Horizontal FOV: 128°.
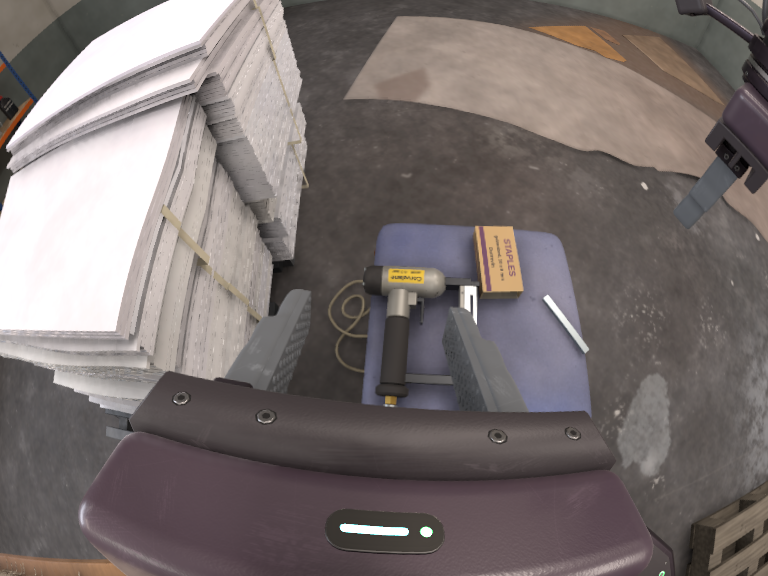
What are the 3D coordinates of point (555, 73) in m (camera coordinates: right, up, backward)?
(0.947, 1.184, -1.477)

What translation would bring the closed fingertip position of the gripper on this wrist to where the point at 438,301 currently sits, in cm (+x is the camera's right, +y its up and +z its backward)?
(8.7, -0.7, -36.5)

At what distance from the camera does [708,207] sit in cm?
17.0

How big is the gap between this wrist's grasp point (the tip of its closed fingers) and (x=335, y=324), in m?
0.85

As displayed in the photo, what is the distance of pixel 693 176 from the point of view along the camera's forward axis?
1161 millimetres

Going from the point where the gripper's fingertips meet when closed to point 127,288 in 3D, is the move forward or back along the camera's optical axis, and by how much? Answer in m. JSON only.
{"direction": "forward", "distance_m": 0.147}

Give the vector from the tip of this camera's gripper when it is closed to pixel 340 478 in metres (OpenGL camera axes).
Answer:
(-0.005, -0.020, 0.108)

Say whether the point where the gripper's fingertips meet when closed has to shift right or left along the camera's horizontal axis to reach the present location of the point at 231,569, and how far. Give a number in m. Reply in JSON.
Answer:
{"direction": "left", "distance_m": 0.020}

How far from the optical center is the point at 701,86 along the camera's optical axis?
59.84 inches

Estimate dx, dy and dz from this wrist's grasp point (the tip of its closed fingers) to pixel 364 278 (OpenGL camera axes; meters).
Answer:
(-0.026, 0.028, -0.344)

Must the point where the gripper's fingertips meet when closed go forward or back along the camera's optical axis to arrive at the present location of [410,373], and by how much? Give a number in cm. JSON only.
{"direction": "forward", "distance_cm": 29.8}

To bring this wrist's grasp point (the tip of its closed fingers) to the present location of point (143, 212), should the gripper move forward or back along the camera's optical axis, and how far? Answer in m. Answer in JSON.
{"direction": "forward", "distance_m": 0.183}

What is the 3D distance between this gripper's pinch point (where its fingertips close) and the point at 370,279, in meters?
0.34

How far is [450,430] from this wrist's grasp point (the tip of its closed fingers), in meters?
0.10

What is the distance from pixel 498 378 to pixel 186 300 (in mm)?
493

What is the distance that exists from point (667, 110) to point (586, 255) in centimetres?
141.7

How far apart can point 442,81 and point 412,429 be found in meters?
1.75

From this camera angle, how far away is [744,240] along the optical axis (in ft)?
3.29

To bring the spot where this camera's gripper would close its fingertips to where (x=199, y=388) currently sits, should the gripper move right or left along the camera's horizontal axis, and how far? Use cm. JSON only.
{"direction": "left", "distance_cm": 4.0}

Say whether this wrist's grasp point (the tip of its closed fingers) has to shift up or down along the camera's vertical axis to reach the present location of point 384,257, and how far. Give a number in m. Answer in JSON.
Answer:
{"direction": "up", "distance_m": 0.064}
